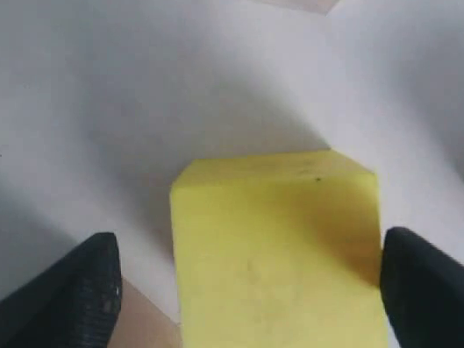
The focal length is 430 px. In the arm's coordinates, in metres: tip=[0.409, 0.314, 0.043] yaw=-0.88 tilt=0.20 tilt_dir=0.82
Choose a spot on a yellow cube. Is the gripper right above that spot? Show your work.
Yellow cube: pixel (277, 230)
Spot straight below the gripper: (251, 263)
Error right in the picture: about 0.006 m
Error up in the picture: about 0.009 m
Picture right, in the arm's axes = (cos(yaw), sin(yaw)) = (cos(-0.88), sin(-0.88)) = (0.637, -0.771)
Picture up, in the arm's axes = (-sin(yaw), cos(yaw)) = (0.771, 0.637)
Move = error right * picture right + error up * picture up = 0.006 * (0.637, -0.771) + 0.009 * (0.771, 0.637) = (0.011, 0.001) m
Goal = tip + move = (0.409, 0.314) + (0.011, 0.001) = (0.420, 0.315) m
Length of the move = sqrt(0.011^2 + 0.001^2) = 0.011 m
Lined up (within 0.02 m)? 0.011 < 0.02, so yes
